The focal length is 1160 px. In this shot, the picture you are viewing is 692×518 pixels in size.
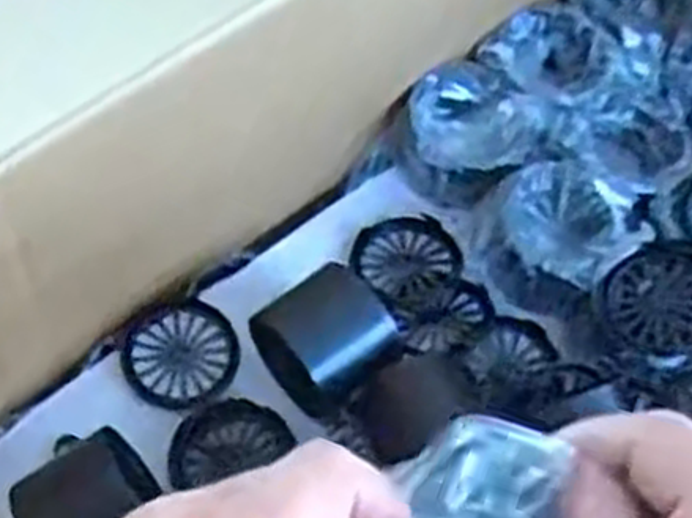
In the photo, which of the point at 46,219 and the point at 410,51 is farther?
the point at 410,51

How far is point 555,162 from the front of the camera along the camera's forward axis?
1.947 ft

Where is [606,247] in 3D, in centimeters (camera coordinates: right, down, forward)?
(12.5, -0.5, 56.5)

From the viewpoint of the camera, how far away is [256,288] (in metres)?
0.59

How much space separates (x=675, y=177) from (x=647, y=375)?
0.364 feet

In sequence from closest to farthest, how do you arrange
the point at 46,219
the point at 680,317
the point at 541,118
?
the point at 46,219, the point at 680,317, the point at 541,118

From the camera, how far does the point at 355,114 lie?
0.59 meters

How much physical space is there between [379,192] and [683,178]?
0.514 ft

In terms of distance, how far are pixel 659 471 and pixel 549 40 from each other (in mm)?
381

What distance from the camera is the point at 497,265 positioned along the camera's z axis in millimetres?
586

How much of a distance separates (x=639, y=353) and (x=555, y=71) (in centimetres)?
17.6

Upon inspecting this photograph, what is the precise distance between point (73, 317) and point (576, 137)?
27.2cm

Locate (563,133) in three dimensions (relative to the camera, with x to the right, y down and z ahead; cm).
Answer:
(11.3, -6.6, 60.9)

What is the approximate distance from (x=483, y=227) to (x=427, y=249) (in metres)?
0.03

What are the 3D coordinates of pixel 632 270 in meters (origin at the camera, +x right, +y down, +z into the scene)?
(0.139, 0.005, 0.568)

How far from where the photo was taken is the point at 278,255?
0.60 meters

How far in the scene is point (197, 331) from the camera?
1.886 ft

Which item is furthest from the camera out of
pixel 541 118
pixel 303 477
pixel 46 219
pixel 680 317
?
pixel 541 118

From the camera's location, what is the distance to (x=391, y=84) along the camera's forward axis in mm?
593

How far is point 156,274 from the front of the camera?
1.857 feet

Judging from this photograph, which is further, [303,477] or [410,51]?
[410,51]

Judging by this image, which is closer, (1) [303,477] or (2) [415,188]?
(1) [303,477]

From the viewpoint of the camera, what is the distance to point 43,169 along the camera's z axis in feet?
1.40
